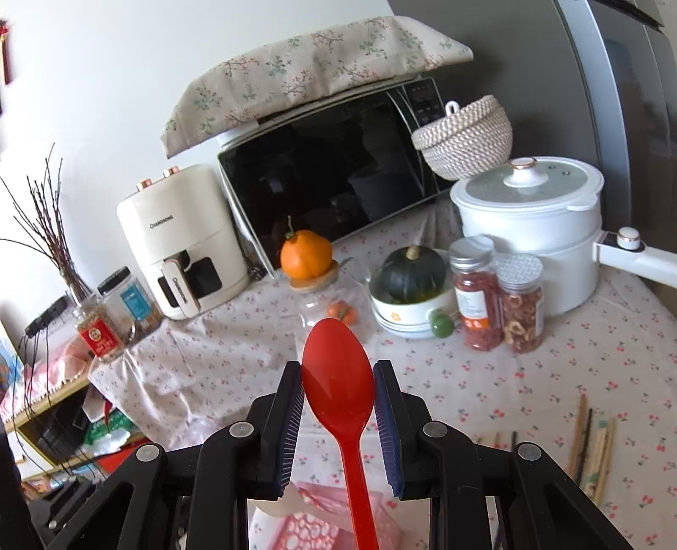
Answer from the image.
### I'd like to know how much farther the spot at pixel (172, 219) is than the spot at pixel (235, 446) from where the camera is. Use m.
0.473 m.

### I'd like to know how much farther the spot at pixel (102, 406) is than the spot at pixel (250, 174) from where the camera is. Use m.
0.153 m.

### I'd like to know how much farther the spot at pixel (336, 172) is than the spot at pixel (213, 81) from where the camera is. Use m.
0.147 m.

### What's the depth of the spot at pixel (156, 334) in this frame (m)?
0.602 m.

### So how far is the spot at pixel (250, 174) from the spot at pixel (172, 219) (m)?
0.188 m.

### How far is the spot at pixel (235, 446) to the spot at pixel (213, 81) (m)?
0.538 m.

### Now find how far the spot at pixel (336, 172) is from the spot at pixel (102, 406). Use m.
0.880 m.

